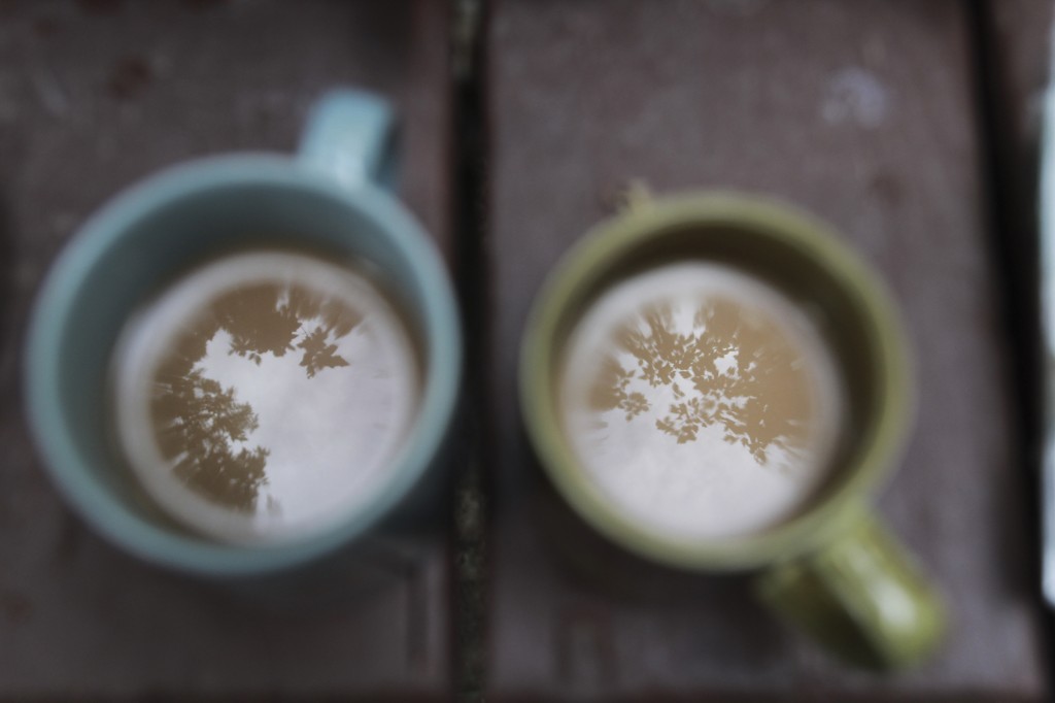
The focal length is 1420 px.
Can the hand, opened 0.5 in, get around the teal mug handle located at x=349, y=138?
no
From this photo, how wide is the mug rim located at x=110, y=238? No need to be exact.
4 in
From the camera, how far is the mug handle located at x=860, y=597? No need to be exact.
12 in
